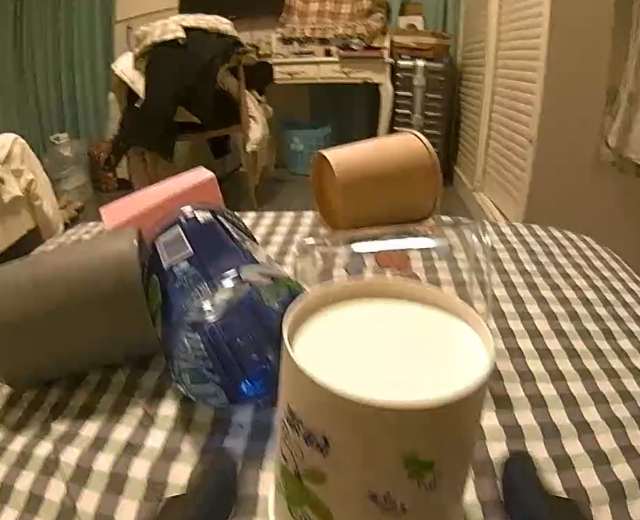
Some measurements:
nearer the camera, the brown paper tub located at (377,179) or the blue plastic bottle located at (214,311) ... The blue plastic bottle.
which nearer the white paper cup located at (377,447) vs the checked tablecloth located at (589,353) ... The white paper cup.
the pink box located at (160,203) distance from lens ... 32.3 centimetres.
